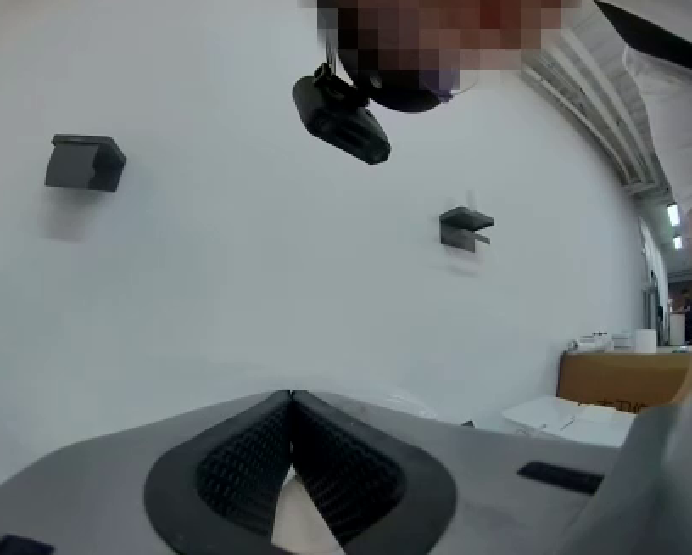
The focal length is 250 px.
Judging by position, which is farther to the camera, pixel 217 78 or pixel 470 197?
pixel 470 197

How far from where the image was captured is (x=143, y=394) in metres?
0.489

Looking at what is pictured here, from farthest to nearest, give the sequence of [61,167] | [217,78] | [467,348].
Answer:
1. [467,348]
2. [217,78]
3. [61,167]

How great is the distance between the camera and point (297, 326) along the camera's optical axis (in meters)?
0.674

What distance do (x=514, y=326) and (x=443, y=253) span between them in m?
0.510

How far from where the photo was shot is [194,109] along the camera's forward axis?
0.626 meters

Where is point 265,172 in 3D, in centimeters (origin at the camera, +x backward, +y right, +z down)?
(-69.4, -23.0, -31.5)

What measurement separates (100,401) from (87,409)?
54mm

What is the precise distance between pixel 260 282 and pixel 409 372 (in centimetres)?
54.2

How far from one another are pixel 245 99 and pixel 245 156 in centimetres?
24.4

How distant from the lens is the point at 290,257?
0.690 meters

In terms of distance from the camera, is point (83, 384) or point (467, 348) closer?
point (83, 384)

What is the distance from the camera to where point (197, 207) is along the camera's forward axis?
23.62 inches

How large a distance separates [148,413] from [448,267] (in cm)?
104.5

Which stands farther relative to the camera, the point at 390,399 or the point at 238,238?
the point at 390,399

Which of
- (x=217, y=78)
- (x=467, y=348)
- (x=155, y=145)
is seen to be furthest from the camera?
(x=467, y=348)

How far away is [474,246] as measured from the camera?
3.271ft

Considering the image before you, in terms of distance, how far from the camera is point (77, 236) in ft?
1.471

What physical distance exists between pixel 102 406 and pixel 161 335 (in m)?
0.270

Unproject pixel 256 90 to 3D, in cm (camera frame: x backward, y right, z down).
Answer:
(-72.4, -28.0, -65.3)

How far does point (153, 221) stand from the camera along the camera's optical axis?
1.793ft

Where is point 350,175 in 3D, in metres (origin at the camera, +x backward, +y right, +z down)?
(-0.811, 0.021, -0.333)

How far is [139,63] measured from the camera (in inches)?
21.93
